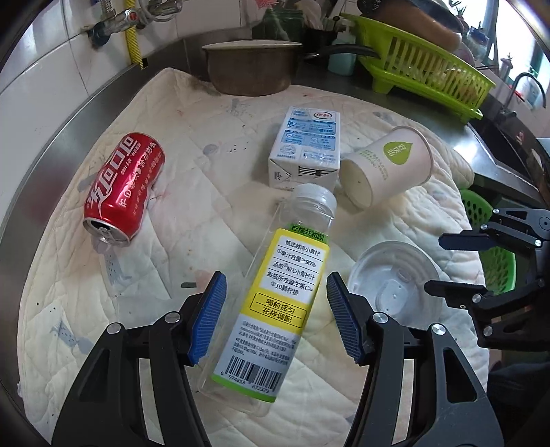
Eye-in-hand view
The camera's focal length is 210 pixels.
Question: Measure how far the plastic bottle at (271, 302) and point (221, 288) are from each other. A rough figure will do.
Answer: about 1 in

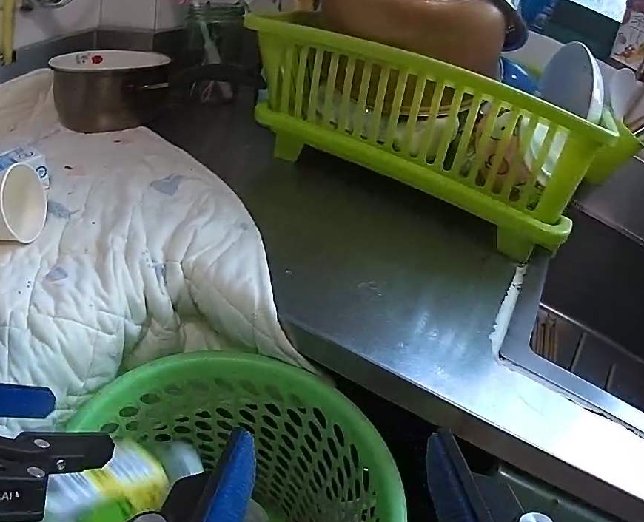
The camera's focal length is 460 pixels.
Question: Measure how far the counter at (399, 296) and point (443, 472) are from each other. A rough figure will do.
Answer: about 12 in

